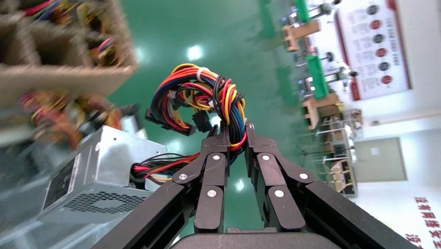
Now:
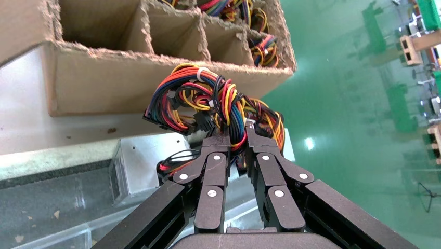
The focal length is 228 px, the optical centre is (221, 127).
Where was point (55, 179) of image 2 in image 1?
out of view
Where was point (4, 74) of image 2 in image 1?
out of view
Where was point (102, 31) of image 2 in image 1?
out of view
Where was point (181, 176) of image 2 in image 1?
on the gripper
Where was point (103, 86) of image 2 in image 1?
out of view
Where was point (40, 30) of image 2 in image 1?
out of view
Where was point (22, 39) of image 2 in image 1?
out of view
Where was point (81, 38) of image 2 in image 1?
out of view
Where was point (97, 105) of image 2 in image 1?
out of view
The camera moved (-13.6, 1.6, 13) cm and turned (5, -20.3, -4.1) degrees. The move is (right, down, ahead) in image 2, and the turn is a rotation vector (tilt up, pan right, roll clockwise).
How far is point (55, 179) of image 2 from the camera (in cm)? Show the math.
Same point in image 1: out of view, so can't triangulate
Estimated depth ≈ 32.0 cm
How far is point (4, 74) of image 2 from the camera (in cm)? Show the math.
Same point in image 1: out of view, so can't triangulate
Estimated depth ≈ 37.8 cm
